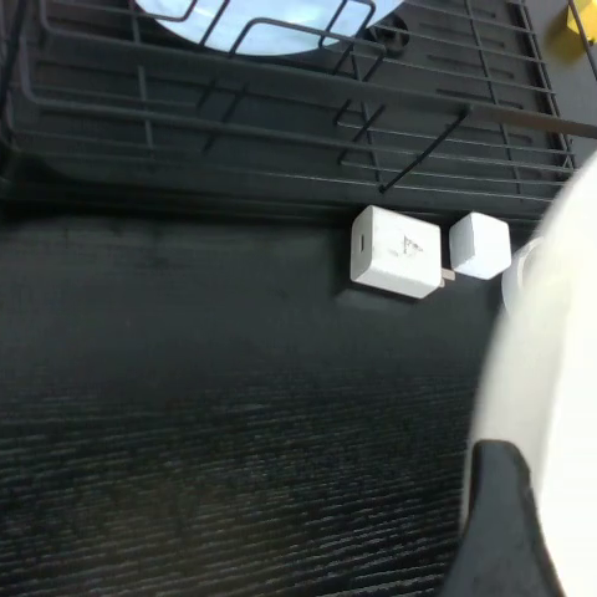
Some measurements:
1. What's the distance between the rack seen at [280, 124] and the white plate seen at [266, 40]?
roughly 55 millimetres
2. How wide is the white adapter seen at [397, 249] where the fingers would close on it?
roughly 62 millimetres
